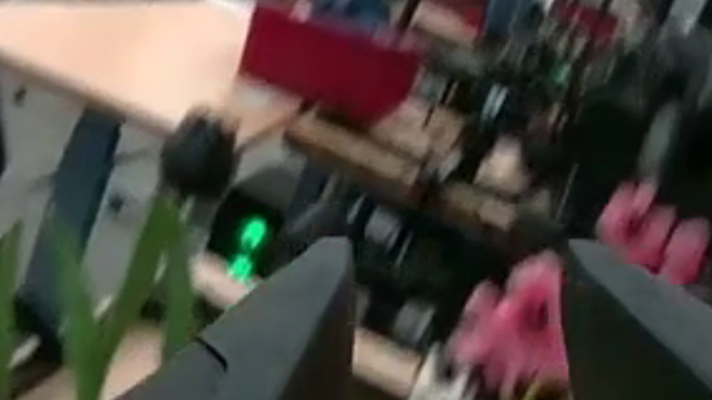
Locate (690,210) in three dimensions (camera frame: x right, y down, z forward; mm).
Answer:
(197, 6, 471)

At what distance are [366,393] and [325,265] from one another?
2.541ft

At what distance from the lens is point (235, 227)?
2489mm

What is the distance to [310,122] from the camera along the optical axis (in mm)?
1977

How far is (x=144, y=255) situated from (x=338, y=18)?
6.047 feet

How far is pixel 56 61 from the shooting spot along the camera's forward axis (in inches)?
65.02

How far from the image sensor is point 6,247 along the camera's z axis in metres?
0.335

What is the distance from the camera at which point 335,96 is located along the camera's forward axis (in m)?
2.113

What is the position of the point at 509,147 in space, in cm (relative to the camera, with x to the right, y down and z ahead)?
(38.3, -13.3, 200.7)

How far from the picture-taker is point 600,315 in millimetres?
91

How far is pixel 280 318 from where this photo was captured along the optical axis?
3.16 inches

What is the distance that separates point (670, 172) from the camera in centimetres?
50.2

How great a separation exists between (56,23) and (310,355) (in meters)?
2.051

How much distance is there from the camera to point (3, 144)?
31.8 cm

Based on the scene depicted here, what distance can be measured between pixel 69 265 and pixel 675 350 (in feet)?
1.247

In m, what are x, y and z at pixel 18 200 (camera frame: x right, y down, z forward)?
(-1.207, -0.005, 2.986)
